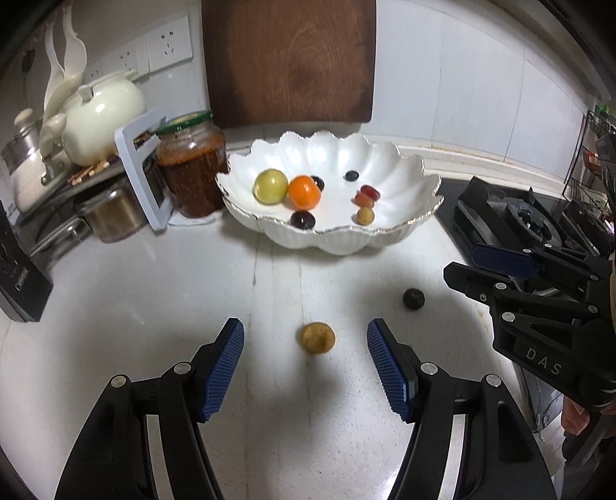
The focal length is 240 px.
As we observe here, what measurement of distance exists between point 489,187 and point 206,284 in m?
0.418

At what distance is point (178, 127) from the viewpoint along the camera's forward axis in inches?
8.76

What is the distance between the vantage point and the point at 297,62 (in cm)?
26.8

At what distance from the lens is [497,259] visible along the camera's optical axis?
0.132 m

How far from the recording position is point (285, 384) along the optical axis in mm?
171

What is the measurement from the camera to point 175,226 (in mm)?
318

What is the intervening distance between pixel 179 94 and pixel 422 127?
1.529 feet

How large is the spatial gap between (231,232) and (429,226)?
274mm

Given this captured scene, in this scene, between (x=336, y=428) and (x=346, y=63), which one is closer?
(x=336, y=428)

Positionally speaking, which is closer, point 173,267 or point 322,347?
point 322,347

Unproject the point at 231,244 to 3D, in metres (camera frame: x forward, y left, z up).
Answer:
(0.285, 0.092, 0.021)

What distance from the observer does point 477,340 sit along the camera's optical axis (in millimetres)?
180

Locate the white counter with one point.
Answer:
(116, 300)

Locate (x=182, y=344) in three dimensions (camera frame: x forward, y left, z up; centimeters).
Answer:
(19.3, 11.7, -8.0)

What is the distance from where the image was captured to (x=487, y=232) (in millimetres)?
260

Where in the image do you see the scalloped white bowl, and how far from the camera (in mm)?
(404, 231), 204 mm

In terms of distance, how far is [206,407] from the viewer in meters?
0.063

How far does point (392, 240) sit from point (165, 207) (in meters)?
0.315

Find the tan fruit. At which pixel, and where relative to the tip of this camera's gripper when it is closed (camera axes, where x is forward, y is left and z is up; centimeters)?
(317, 337), offset (4.6, -0.9, -2.5)

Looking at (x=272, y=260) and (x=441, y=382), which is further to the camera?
(x=272, y=260)
